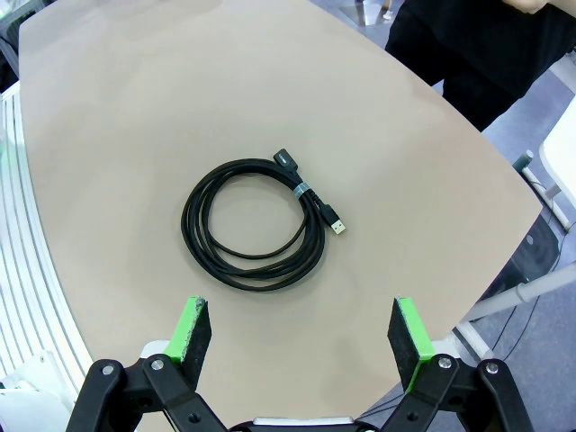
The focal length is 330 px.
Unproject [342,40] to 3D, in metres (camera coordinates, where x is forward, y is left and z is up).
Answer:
(0.503, -0.093, 0.321)

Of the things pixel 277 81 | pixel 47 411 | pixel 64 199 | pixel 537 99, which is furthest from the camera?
pixel 537 99

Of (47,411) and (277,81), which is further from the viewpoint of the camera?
(277,81)

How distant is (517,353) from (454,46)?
128.3 centimetres

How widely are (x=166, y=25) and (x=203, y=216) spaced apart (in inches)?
17.05

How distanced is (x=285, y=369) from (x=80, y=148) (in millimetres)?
402

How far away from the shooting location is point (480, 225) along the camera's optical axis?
0.370 metres

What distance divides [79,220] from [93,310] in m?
0.117

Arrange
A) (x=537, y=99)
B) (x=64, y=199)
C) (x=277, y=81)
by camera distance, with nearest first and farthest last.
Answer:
(x=64, y=199), (x=277, y=81), (x=537, y=99)

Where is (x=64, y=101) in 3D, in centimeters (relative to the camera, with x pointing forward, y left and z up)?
(43.6, 38.6, 21.0)

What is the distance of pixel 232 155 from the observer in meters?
0.394

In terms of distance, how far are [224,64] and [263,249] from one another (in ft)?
1.024

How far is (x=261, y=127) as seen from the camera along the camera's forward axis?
41.4 cm

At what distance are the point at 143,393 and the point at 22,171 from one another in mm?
490

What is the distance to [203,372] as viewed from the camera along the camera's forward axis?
0.960 ft

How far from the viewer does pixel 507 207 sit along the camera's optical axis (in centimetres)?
38.2

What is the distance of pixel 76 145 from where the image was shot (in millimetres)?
398

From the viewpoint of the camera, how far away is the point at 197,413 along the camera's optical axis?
0.222 ft

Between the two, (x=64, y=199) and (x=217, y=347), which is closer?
(x=217, y=347)

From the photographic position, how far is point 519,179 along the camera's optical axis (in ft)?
1.322

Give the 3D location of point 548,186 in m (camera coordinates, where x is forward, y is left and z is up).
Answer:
(1.435, -1.485, 0.212)

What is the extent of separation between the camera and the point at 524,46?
404mm

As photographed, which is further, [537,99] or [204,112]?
[537,99]
